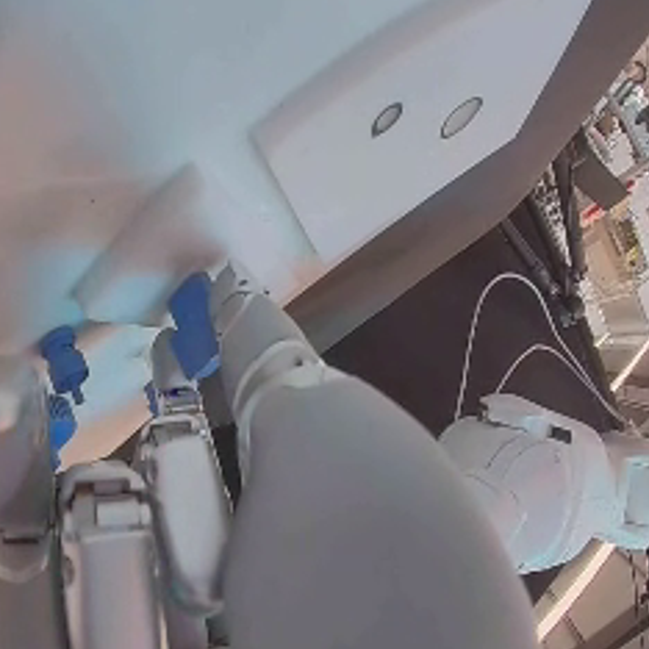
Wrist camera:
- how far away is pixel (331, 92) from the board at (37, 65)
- approx. 2.9 inches
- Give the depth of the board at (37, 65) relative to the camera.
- approx. 1.9 inches
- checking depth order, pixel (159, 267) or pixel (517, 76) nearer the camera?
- pixel (159, 267)
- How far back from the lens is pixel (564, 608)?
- approx. 73.2 inches
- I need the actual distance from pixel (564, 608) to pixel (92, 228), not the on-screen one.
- approx. 110.3 inches
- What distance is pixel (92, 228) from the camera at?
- approx. 3.4 inches
